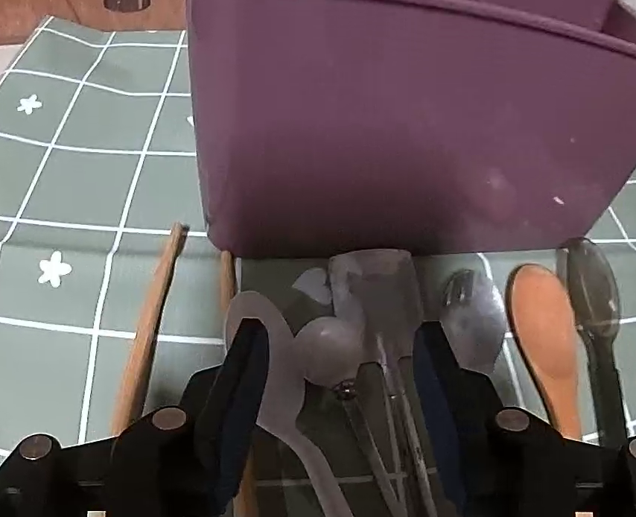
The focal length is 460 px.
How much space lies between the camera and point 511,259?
18.7 cm

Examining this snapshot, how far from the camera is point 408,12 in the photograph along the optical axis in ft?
0.33

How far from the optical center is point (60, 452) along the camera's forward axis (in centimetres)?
7.1

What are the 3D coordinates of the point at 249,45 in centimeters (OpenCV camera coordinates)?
(-1.7, -5.2, 10.2)

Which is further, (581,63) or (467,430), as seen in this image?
(581,63)

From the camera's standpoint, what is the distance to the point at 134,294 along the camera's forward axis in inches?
6.11

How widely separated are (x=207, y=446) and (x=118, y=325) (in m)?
0.09

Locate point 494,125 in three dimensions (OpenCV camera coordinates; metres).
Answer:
(0.056, -0.041, 0.133)

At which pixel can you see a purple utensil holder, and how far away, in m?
[409, 125], 0.129 m

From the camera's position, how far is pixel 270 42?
0.336 feet

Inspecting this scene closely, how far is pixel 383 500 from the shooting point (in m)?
0.13

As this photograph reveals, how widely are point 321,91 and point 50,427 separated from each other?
0.13 metres

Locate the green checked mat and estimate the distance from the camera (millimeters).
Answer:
[24,241], 158 millimeters

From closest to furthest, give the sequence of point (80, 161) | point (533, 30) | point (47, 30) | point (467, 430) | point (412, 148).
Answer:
point (467, 430)
point (533, 30)
point (412, 148)
point (80, 161)
point (47, 30)

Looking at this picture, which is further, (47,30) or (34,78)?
(47,30)

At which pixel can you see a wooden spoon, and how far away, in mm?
[544,339], 159 mm

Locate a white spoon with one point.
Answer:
[278, 376]

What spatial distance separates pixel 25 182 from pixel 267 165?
12.5cm

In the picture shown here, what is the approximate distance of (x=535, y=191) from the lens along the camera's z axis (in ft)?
0.54

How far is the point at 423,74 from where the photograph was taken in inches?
4.52

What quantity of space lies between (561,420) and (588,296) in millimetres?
63
